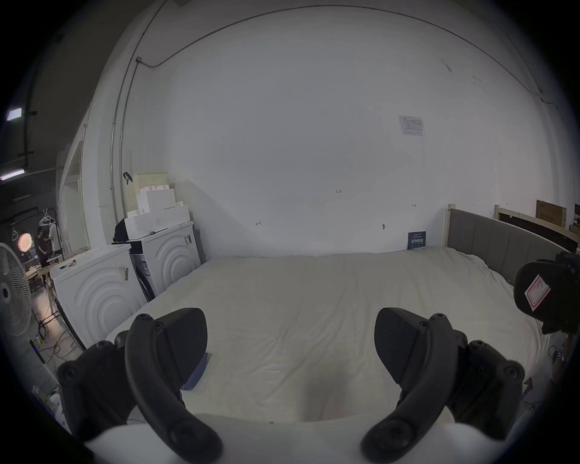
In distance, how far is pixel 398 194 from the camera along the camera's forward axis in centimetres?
111.0

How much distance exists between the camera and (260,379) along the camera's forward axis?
1.199 feet

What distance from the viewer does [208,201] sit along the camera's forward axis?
141.0cm

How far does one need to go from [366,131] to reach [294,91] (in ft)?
2.106

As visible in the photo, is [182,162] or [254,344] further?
[182,162]

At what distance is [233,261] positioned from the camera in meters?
1.270

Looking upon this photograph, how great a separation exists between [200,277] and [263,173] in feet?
2.909

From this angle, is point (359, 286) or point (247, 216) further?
point (247, 216)

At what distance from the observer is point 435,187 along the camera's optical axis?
1.025 metres

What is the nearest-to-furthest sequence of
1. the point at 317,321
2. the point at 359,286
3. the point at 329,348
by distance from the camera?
the point at 329,348 < the point at 317,321 < the point at 359,286

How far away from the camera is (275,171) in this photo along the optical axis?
1.250 meters

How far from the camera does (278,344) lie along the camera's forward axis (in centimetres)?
49.5

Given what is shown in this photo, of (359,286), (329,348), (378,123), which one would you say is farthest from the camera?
(378,123)

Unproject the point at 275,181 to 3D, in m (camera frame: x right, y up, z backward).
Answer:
(-0.113, 0.393, -1.267)

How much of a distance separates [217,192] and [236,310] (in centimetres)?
105.0

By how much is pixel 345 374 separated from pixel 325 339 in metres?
0.150

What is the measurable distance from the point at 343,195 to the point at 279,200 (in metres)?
0.479

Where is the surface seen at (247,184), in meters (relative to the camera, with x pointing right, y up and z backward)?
(-0.343, 0.389, -1.313)

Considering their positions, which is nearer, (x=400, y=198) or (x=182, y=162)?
(x=400, y=198)

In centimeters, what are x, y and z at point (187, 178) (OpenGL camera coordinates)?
(-97.9, 52.1, -140.1)

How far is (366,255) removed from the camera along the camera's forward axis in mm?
1156

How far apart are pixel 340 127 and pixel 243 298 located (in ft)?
4.188

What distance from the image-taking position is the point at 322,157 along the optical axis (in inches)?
45.64
